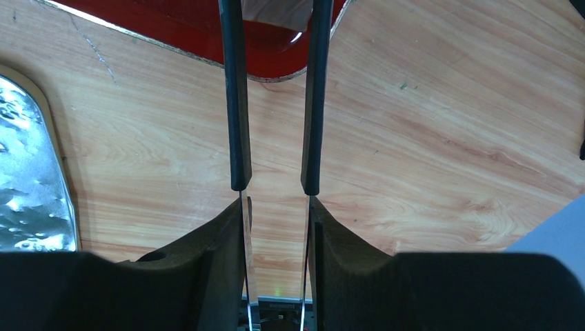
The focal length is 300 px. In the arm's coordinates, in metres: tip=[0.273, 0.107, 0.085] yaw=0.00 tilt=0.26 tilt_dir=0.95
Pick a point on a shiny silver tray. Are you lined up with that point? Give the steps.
Shiny silver tray: pixel (37, 212)
Going straight down, the gripper lands at: (266, 131)
Offset right in the picture: about -0.171 m
Offset up in the picture: about -0.053 m
Picture right, in the arm's axes = (cos(yaw), sin(yaw)) = (cos(0.00), sin(0.00)) = (1.000, 0.000)
Picture up, in the arm's axes = (-sin(yaw), cos(yaw)) = (0.000, 1.000)
Move = offset right * picture right + offset up * picture up = -0.171 * (1.000, 0.000) + (-0.053) * (0.000, 1.000) = (-0.171, -0.053) m
Target = tip + move = (0.273, 0.107) + (-0.171, -0.053) = (0.102, 0.054) m
Length of the move = sqrt((-0.171)^2 + (-0.053)^2) = 0.179 m
Lined up (within 0.02 m)? 0.179 >= 0.02, so no
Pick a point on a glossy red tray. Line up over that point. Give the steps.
Glossy red tray: pixel (173, 23)
Going straight down, the gripper lands at: (266, 131)
Offset right in the picture: about -0.043 m
Offset up in the picture: about 0.072 m
Picture right, in the arm's axes = (cos(yaw), sin(yaw)) = (cos(0.00), sin(0.00)) = (1.000, 0.000)
Picture up, in the arm's axes = (-sin(yaw), cos(yaw)) = (0.000, 1.000)
Move = offset right * picture right + offset up * picture up = -0.043 * (1.000, 0.000) + 0.072 * (0.000, 1.000) = (-0.043, 0.072) m
Target = tip + move = (0.273, 0.107) + (-0.043, 0.072) = (0.230, 0.179) m
Length of the move = sqrt((-0.043)^2 + 0.072^2) = 0.084 m
Lined up before the move (within 0.02 m)? 0.084 >= 0.02, so no
